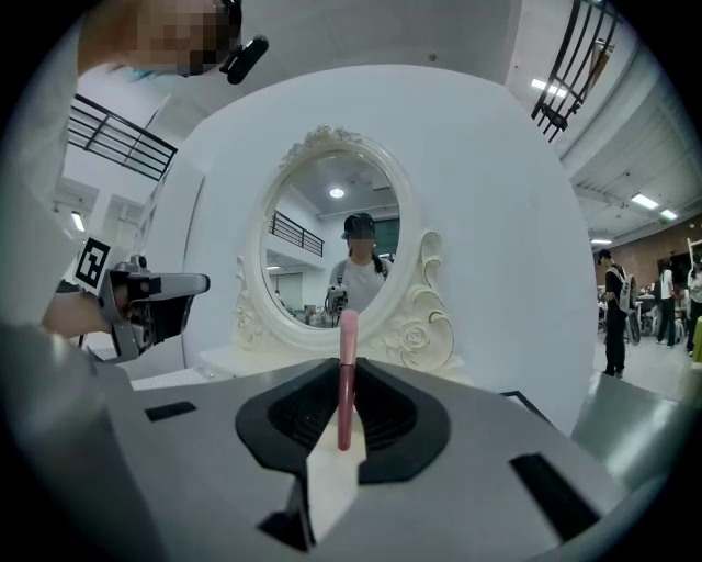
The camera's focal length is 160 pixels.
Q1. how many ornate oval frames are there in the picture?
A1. just one

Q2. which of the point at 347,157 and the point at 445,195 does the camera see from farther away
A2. point at 347,157

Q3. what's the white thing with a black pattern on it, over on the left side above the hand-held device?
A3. a square marker tag

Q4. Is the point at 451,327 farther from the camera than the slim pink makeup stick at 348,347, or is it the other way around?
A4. point at 451,327

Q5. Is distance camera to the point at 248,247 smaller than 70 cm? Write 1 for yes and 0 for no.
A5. 1

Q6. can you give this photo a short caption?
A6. gripper work at a white vanity

